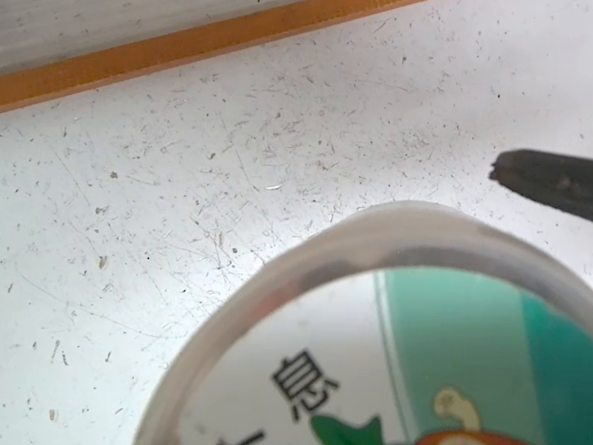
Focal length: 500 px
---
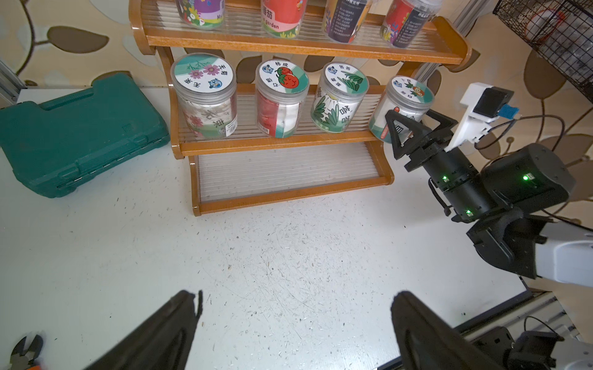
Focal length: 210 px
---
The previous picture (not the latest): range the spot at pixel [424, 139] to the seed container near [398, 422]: 34 cm
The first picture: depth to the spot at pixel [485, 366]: 7 cm
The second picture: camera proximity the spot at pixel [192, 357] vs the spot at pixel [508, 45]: the spot at pixel [192, 357]
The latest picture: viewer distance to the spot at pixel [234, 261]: 41 cm
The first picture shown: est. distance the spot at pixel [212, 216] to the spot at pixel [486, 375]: 33 cm
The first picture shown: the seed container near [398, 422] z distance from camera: 7 cm
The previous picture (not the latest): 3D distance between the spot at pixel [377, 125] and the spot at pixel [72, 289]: 23 cm
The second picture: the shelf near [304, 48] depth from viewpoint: 27 cm
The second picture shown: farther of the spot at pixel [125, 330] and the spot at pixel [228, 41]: the spot at pixel [125, 330]
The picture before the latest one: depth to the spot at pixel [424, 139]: 38 cm
